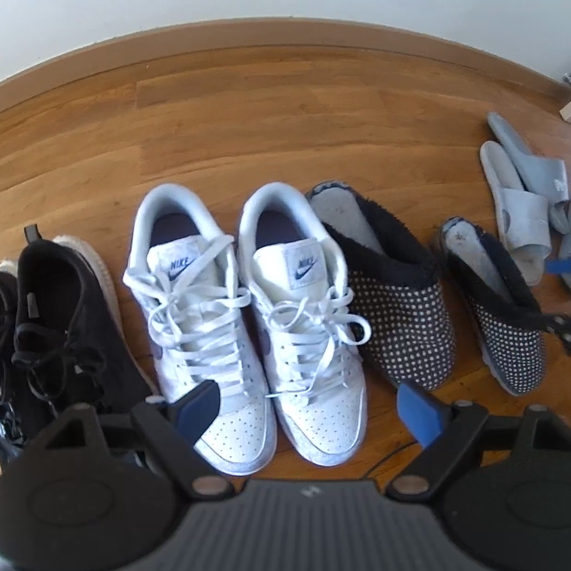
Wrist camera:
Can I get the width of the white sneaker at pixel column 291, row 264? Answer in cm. 7.9cm
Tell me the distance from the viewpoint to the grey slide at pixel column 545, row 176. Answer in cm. 53.0cm
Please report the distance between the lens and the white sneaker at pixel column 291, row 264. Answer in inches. 10.8in
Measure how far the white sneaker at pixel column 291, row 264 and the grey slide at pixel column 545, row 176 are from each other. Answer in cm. 58.3cm
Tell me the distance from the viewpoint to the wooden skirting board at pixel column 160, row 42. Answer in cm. 37.5cm
